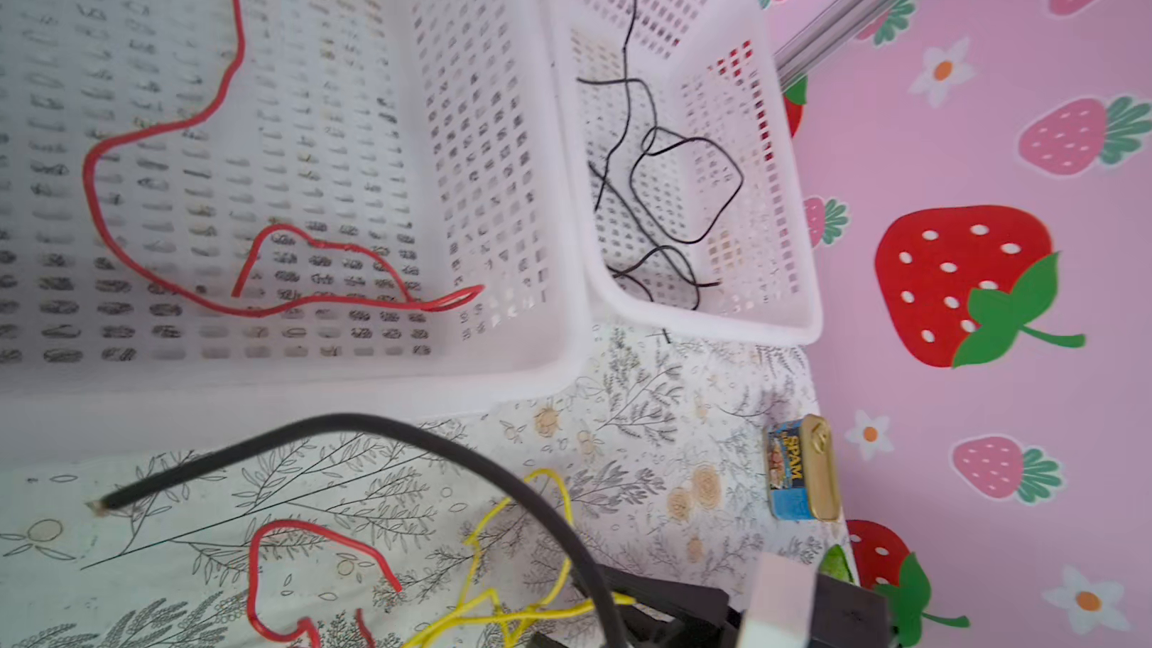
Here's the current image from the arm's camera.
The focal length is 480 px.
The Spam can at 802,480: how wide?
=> 6.9 cm
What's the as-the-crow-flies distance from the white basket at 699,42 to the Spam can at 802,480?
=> 43.3 cm
